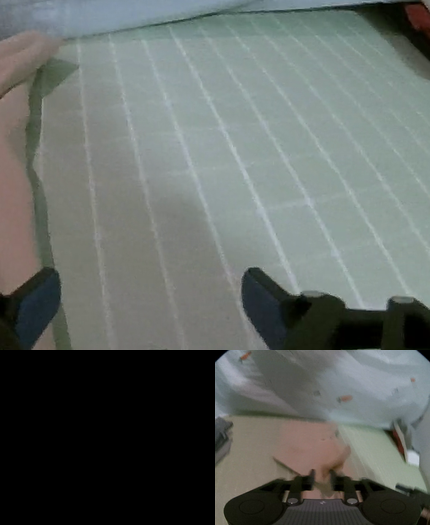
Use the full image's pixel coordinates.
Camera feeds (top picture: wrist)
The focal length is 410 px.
Input: Checking: how far is the green lined bed sheet at (257,150) from my camera right now? (Unit: mm) Answer in JSON.
Output: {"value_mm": 335}
Input: Distance of the surface at (164,47) from the lens? (Unit: mm) Answer in JSON.
Output: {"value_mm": 446}
Input: Need to know if the surface at (312,216) is further from the camera than the surface at (429,150). Answer in JSON.
Output: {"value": false}
Input: camera to the surface at (285,248) distance pls
(Unit: mm) Answer in JSON.
Output: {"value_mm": 267}
